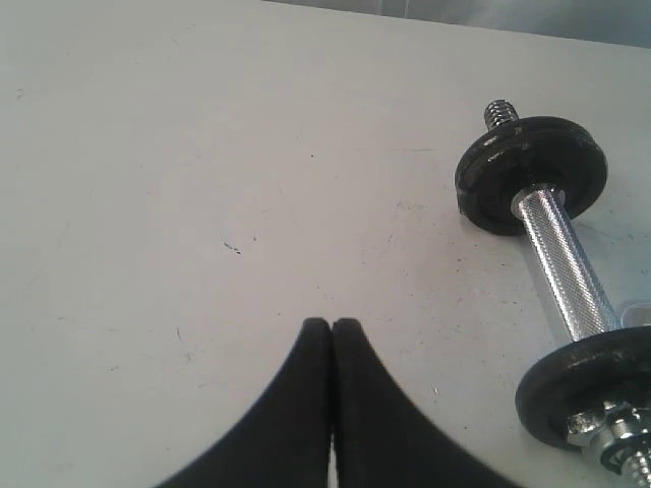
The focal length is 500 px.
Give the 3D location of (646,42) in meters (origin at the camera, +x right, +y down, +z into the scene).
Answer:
(0.433, -0.240, 0.677)

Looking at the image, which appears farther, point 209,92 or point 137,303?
point 209,92

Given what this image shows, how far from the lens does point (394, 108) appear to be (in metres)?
0.49

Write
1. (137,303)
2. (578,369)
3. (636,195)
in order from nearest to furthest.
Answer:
(578,369), (137,303), (636,195)

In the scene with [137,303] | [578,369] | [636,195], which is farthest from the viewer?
[636,195]

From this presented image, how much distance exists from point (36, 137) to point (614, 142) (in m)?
0.51

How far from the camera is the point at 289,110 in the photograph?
1.512 feet

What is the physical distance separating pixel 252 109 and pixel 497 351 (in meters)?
0.29

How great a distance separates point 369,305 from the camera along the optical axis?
0.995 ft

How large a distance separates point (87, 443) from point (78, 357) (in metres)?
0.05

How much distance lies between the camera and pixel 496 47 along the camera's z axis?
0.64 m

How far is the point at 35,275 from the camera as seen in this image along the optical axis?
290mm

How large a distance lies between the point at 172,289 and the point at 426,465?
25.1cm

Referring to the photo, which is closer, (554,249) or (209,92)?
(554,249)

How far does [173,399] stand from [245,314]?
6.0 cm

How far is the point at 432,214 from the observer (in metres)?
0.37

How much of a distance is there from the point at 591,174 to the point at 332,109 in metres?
0.23

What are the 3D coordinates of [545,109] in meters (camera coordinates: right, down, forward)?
(0.230, -0.116, 0.523)

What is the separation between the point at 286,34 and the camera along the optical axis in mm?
594

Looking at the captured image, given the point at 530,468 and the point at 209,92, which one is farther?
the point at 209,92

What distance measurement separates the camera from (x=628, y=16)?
2.143 ft

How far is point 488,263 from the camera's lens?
0.34 m

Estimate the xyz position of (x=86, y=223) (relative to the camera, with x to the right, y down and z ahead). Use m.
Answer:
(-0.152, 0.001, 0.324)
